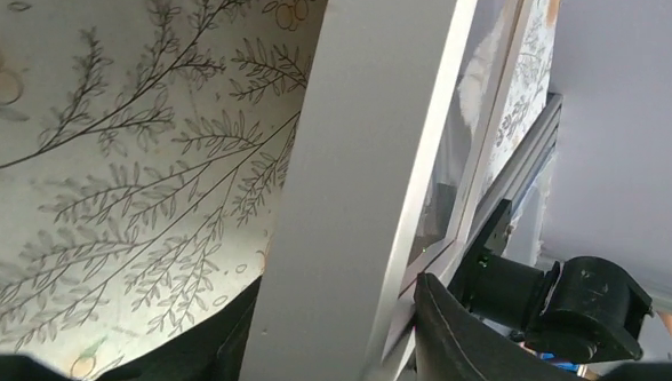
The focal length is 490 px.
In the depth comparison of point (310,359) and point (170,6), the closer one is point (310,359).
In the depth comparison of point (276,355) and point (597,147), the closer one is point (276,355).
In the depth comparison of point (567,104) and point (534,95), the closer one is point (534,95).
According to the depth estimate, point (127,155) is 0.150 m from the camera.
